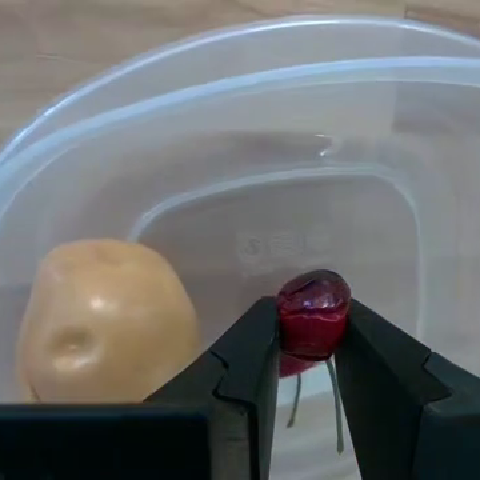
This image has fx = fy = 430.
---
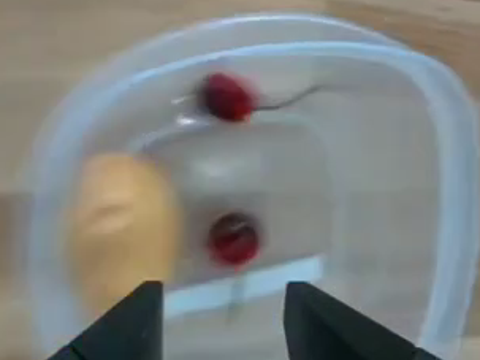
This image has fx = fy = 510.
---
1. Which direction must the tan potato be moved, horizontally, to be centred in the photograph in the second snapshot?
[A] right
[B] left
[A] right
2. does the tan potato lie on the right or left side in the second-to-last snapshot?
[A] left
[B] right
[A] left
